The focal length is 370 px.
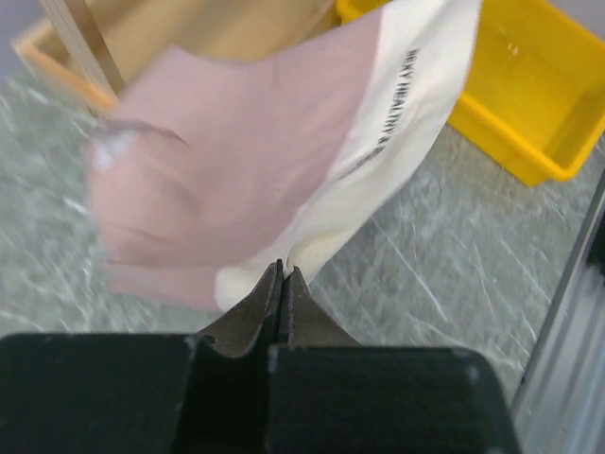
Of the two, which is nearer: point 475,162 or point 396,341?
point 396,341

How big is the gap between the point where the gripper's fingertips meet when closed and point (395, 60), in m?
0.127

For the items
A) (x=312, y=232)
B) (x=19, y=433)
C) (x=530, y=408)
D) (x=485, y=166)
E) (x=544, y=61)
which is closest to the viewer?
(x=19, y=433)

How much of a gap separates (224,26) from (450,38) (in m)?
0.402

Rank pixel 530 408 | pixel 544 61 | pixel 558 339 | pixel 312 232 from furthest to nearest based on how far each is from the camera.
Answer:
pixel 544 61 > pixel 558 339 > pixel 530 408 > pixel 312 232

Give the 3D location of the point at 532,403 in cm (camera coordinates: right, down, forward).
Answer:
(25.8, 19.4, 40.7)

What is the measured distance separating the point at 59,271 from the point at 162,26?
341 millimetres

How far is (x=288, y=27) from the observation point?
1.707 feet

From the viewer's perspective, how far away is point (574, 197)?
50.4cm

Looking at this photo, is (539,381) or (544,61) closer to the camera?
(539,381)

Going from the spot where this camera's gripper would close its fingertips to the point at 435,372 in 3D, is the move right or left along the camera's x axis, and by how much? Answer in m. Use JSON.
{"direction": "right", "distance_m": 0.017}

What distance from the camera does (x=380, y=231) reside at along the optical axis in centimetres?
44.9

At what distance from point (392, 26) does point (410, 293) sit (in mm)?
308

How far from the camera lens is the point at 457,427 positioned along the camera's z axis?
0.029 metres

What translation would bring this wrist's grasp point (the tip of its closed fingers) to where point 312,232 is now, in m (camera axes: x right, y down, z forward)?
(0.012, -0.016, 0.042)

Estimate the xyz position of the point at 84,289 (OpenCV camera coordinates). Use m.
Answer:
(-0.226, 0.063, 0.383)

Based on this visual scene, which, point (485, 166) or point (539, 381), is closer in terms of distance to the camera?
point (539, 381)

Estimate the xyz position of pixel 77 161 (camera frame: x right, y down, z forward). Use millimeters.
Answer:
(-260, -79, 425)

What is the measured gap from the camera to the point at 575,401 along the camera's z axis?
1.358 ft

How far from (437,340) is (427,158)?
0.233 metres

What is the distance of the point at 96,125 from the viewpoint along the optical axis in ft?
1.446

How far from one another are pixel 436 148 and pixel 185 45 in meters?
0.362

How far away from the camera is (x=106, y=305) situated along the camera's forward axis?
38.1cm

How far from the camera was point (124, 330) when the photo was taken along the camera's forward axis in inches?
14.81

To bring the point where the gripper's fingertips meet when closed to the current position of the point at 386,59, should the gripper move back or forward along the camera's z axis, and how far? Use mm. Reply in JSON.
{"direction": "forward", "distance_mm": 41}

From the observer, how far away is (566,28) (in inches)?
20.94

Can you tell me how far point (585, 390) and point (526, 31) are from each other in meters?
0.513
